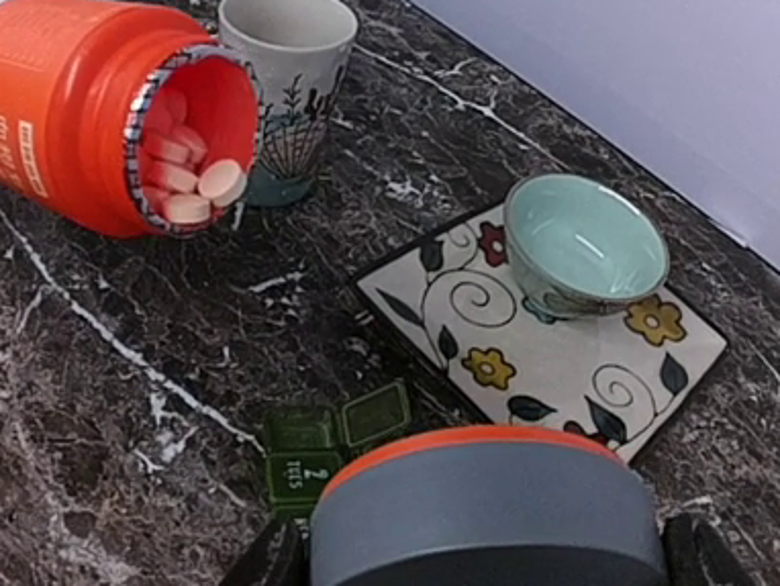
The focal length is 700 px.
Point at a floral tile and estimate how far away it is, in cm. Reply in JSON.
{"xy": [613, 376], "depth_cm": 45.6}
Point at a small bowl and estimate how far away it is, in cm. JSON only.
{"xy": [587, 254], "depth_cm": 49.8}
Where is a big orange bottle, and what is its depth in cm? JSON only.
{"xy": [41, 105], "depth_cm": 12.2}
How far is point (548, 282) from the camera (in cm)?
42.1
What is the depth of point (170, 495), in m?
0.313
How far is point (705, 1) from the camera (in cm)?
61.9
